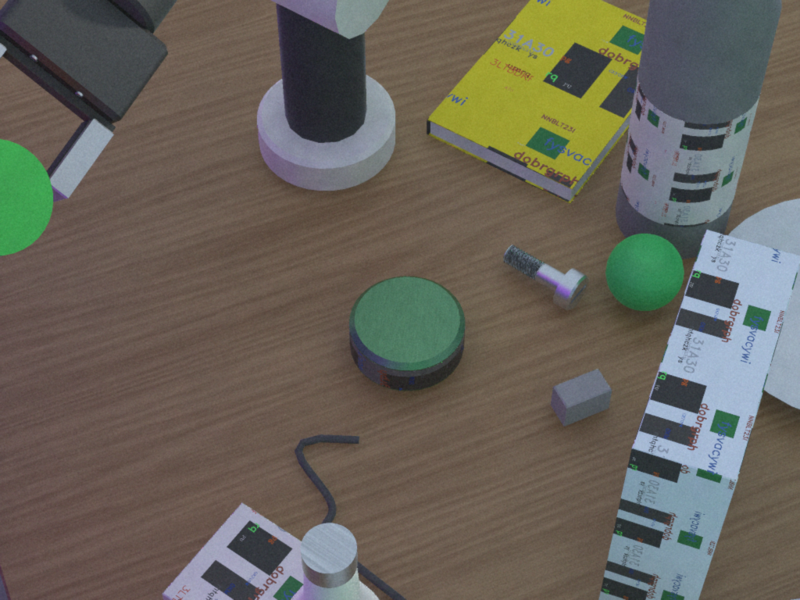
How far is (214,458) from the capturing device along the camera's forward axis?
1178mm

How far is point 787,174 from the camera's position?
1335 millimetres

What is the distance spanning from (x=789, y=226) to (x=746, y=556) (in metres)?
0.28

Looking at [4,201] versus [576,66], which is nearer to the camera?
[4,201]

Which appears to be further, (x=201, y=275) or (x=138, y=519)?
(x=201, y=275)

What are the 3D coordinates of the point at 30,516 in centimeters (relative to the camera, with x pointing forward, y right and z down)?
(115.1, -25.7, 15.0)

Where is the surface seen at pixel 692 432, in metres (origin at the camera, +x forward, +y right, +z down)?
(0.945, 0.167, 0.076)

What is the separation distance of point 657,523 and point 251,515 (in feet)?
0.94

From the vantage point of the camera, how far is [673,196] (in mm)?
1225

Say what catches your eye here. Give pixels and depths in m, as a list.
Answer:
- block (580, 397): 1.177 m
- can (407, 333): 1.200 m

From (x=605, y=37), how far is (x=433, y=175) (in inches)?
7.91

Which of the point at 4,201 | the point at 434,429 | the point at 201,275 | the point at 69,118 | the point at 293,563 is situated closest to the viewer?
the point at 4,201

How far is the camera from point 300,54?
1.23m

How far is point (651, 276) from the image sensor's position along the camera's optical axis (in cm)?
121.1

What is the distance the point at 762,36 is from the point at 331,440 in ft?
1.34

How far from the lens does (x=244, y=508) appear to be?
1.12 meters

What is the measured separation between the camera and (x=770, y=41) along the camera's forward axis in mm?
1120

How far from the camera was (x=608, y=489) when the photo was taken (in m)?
1.16
